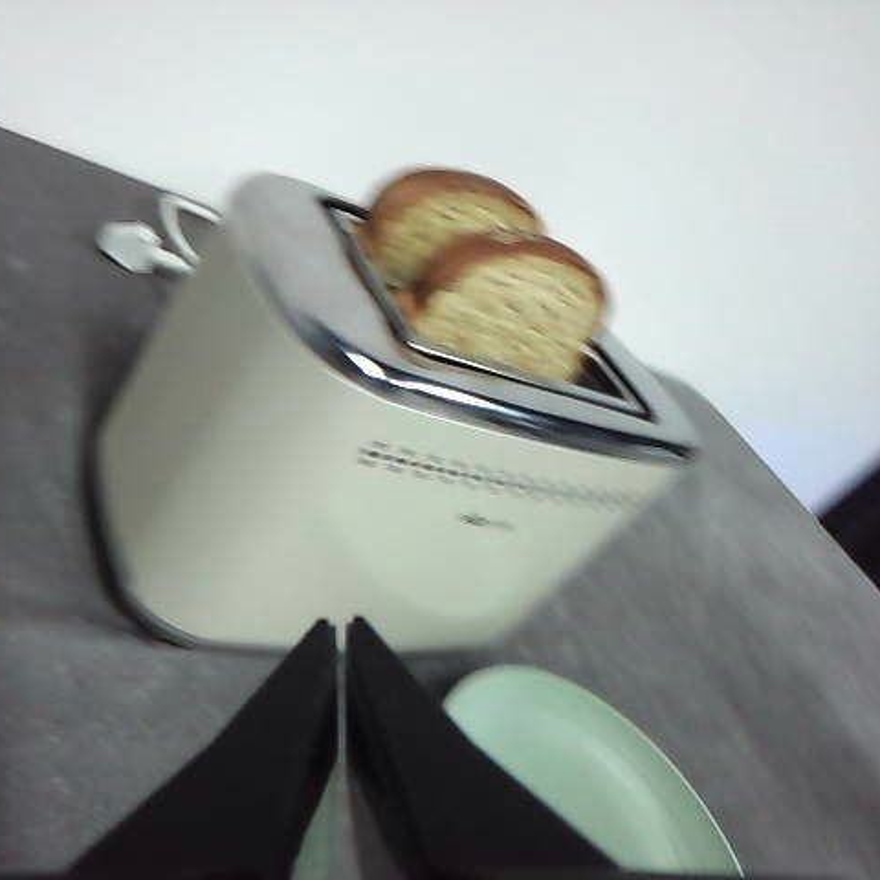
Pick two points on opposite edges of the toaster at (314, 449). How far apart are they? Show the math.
Actual span ≈ 24.6 cm
Opposite edges: (138, 361), (568, 576)
Apparent span = √((568 - 138)² + (576 - 361)²) = 481 px
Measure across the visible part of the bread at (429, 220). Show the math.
Actual span ≈ 7.5 cm
Opposite edges: (363, 249), (507, 188)
Apparent span = √((507 - 363)² + (249 - 188)²) = 156 px
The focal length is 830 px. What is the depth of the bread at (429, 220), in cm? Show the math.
Distance from the camera = focal length · actual span / apparent span = 830 · 7.5 / 156 = 39.9 cm
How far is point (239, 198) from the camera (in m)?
0.35
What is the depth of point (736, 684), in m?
0.65
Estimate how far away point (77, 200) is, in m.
0.66
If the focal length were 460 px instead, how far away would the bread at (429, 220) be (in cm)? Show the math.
Distance from the camera = focal length · actual span / apparent span = 460 · 7.5 / 156 = 22.1 cm
